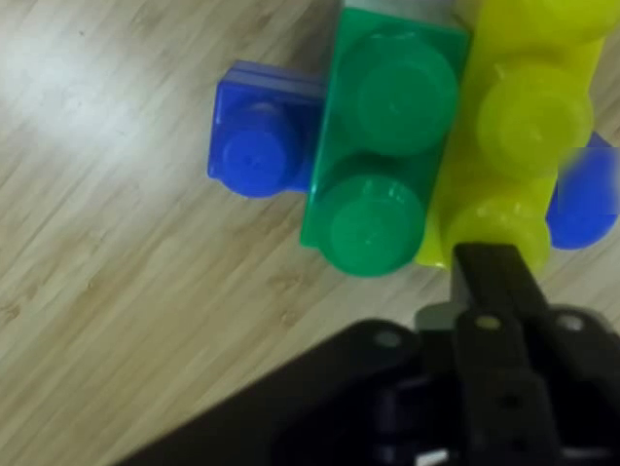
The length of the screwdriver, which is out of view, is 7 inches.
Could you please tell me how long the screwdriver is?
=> 7 inches
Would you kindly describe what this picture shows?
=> A black gripper is positioned over green, yellow and blue plastic toy bricks on a light wood-grain surface.
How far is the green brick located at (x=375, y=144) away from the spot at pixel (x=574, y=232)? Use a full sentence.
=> Going straight from the green brick located at (x=375, y=144) to the spot at pixel (x=574, y=232) covers 7.2 cm.
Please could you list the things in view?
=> Green, yellow and blue toy bricks, a black gripper, a wood-grain surface
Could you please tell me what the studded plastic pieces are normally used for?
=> Building things in play
